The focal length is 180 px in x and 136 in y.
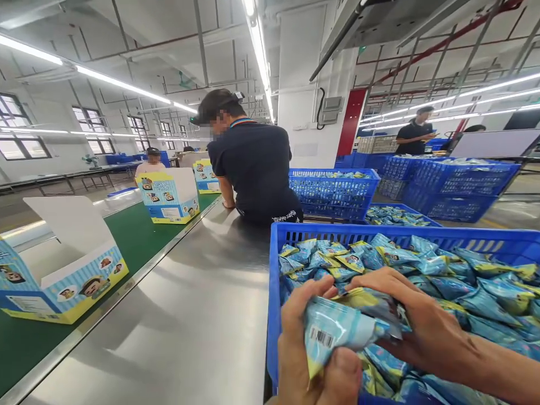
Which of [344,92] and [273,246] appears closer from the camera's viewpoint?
[273,246]

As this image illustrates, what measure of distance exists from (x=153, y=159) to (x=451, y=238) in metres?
2.43

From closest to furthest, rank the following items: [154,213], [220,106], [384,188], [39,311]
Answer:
[39,311], [220,106], [154,213], [384,188]

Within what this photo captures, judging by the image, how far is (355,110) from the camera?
87.21 inches

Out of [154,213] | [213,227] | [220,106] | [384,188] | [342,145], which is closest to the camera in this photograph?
[220,106]

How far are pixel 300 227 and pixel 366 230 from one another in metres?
0.19

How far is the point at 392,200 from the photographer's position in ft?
10.02

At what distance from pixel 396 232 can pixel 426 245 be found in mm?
72

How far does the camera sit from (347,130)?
232.3cm

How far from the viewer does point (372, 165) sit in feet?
11.33

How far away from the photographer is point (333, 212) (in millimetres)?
1406

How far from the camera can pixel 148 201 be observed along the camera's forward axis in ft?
2.58

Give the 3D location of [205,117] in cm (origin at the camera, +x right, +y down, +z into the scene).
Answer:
(-28.4, -50.1, 73.2)

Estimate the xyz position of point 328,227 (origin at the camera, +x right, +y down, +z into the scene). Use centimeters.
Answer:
(17.3, 10.6, 61.5)

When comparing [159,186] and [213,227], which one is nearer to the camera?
[159,186]

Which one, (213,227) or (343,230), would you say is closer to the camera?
(343,230)

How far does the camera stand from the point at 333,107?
2073 mm

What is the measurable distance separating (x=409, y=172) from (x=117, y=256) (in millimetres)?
3325

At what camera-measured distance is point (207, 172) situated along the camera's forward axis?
1.30 m

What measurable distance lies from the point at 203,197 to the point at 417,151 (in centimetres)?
328.1

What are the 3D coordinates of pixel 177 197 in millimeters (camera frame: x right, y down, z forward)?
(-451, -33, 780)

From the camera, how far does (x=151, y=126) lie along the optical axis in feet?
18.06

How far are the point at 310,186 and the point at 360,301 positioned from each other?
121.5 centimetres
